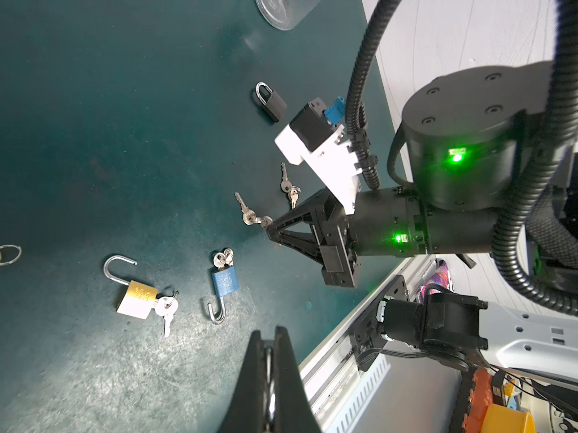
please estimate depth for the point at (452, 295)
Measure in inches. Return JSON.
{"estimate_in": 15.4}
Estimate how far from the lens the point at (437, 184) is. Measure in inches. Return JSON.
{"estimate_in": 6.1}
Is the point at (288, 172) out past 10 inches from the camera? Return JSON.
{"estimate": true}
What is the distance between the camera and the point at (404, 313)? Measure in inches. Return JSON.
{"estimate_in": 16.6}
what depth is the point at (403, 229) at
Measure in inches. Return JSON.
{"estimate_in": 7.8}
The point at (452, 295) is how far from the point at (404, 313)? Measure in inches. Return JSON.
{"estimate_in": 2.9}
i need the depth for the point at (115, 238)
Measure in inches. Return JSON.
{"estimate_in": 7.7}
